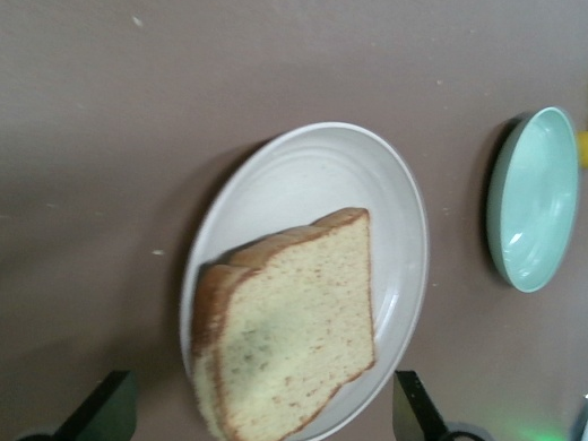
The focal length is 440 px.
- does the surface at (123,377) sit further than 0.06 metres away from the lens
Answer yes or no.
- Yes
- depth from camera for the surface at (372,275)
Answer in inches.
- 13.0 inches
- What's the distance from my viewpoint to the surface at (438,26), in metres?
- 0.358 metres
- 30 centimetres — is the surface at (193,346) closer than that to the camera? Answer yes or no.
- Yes
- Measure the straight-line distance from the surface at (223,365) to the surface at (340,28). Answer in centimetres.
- 22.1 centimetres
